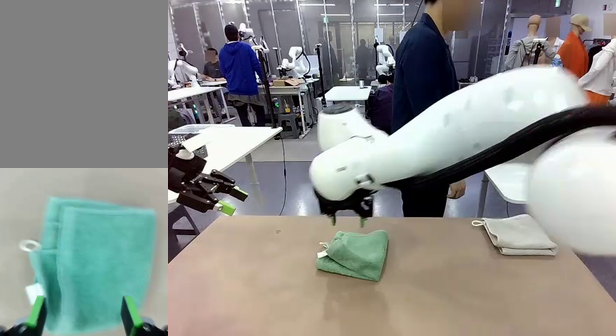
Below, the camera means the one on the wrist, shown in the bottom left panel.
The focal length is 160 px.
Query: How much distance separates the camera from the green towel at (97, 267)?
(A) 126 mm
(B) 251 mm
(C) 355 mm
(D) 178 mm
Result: B
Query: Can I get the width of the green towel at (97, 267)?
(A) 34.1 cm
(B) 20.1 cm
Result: B
